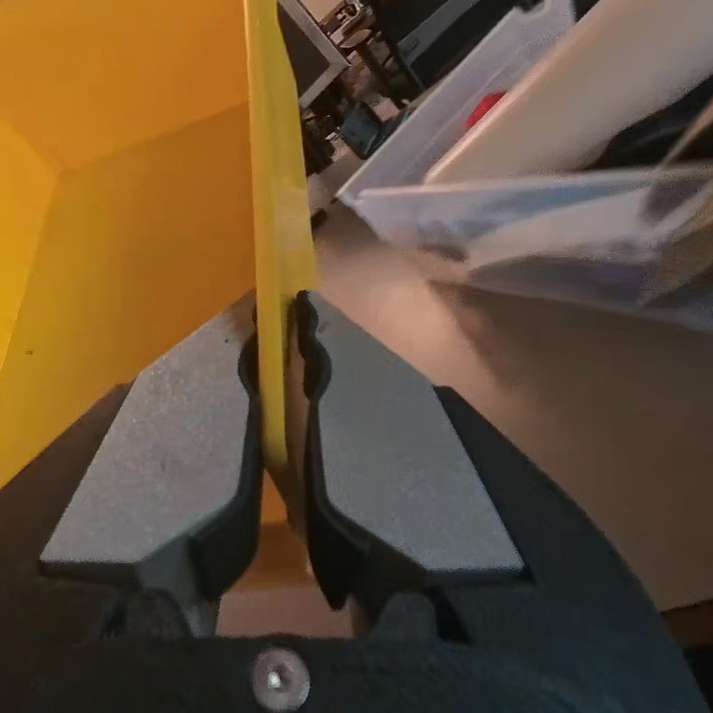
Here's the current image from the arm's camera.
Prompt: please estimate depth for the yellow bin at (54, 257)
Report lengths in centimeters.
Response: 27.4 centimeters or so.

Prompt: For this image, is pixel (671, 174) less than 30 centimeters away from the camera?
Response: yes

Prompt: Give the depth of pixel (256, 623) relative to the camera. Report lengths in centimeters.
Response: 28.3 centimeters, roughly.

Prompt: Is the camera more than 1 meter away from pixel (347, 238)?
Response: no

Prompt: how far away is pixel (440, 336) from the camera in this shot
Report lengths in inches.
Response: That's 14.1 inches.

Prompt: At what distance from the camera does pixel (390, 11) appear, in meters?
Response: Close to 1.676 meters.

